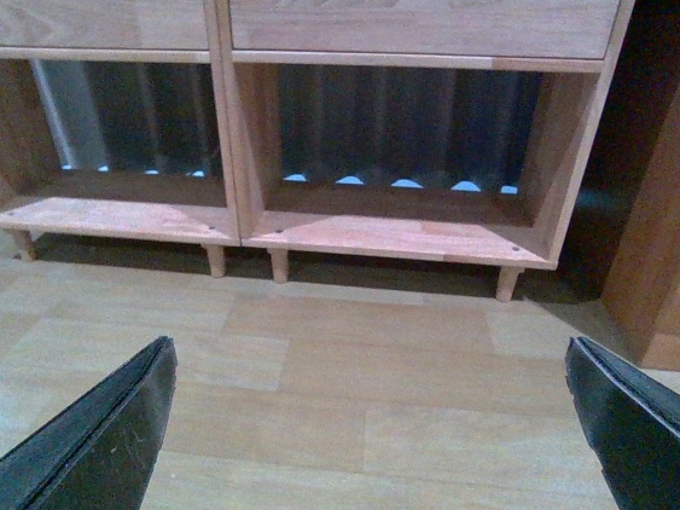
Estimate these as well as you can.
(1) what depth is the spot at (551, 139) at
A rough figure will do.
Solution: Maybe 921 mm.
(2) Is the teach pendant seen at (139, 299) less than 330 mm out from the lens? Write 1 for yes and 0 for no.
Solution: There isn't a teach pendant in this view.
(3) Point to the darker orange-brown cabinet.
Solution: (667, 193)
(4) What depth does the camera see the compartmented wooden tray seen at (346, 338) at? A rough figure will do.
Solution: I'd need a view that shows the compartmented wooden tray, and this one doesn't.
